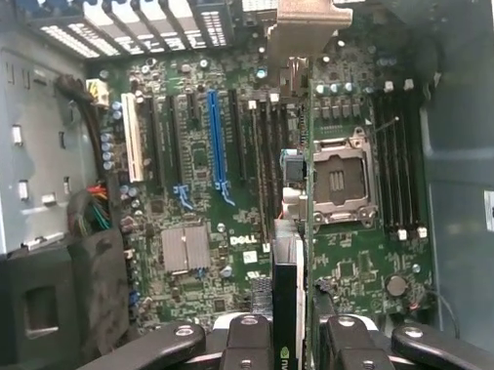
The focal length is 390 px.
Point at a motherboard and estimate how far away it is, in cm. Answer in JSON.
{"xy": [200, 131], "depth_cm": 38.5}
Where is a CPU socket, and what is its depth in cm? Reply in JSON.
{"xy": [344, 197], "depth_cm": 38.8}
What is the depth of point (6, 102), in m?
0.254
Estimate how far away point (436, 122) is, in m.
0.366
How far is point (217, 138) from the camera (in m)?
0.377
